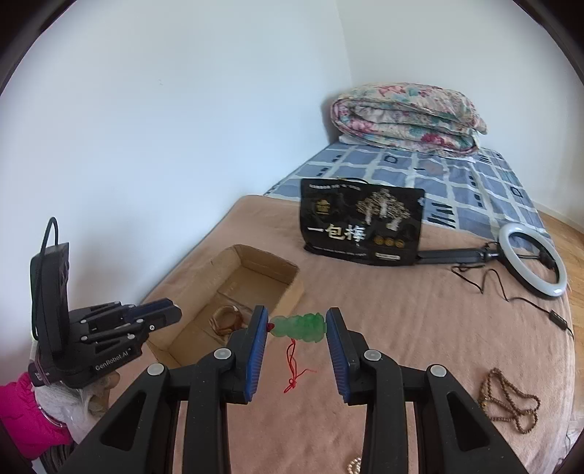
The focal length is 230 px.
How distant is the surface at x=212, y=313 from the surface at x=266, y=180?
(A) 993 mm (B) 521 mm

(B) 521 mm

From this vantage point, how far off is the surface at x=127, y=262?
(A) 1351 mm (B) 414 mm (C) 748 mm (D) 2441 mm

(B) 414 mm

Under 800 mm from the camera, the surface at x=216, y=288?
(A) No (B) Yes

(B) Yes

